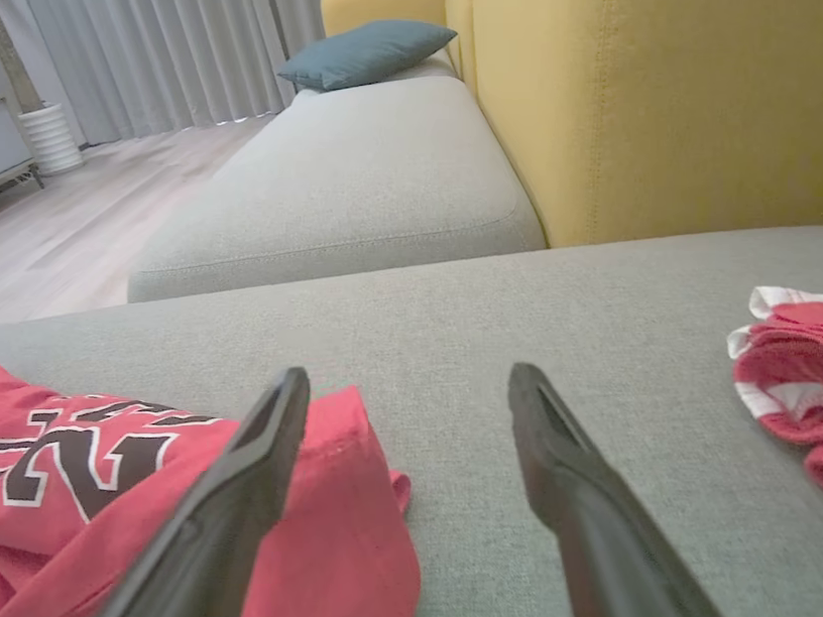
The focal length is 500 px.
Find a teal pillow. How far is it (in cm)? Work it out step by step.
Pixel: (348, 60)
Opposite edges: (291, 81), (442, 27)
Size in pixels = √((442 − 291)² + (81 − 27)²) = 160 px
Real size ≈ 52.2 cm
Depth = focal length × real size / size in pixels = 500 × 52.2 / 160 = 163.1 cm
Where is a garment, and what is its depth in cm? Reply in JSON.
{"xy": [17, 481], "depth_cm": 20.1}
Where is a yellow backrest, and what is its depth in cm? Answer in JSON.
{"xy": [680, 66], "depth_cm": 42.6}
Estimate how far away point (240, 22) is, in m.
3.19
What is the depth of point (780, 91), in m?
0.43
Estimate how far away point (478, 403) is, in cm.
26.5
